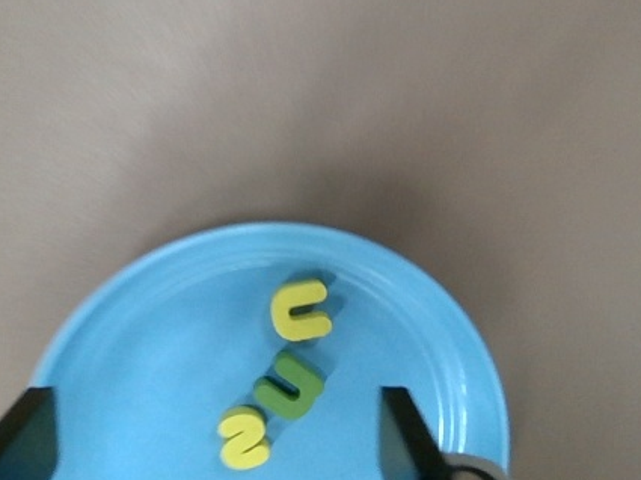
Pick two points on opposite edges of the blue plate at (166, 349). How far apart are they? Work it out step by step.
Physical size ≈ 18.4 cm
Edge pixels: (35, 380), (498, 380)
Size in the image = 498 - 35 = 463 px
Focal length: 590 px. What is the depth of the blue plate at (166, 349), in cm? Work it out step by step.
Depth = focal length · physical size / size in the image = 590 · 18.4 / 463 = 23.4 cm
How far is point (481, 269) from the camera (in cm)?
25.8
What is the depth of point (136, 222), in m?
0.245
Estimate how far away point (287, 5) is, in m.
0.241
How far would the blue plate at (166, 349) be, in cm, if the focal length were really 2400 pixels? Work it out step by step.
Depth = focal length · physical size / size in the image = 2400 · 18.4 / 463 = 95.4 cm
